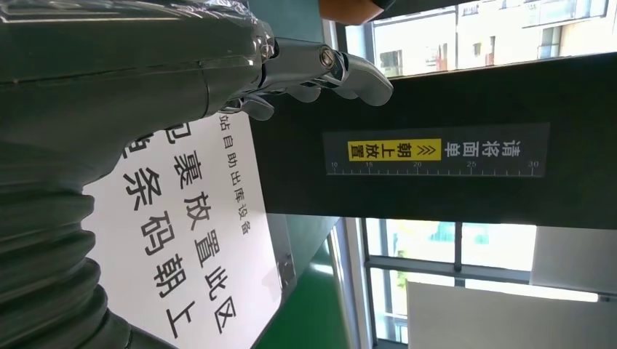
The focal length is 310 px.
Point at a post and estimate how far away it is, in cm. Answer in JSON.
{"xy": [436, 153], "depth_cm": 31.1}
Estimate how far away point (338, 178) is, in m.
0.363
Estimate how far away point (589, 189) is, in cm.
26.8
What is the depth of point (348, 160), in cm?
35.1
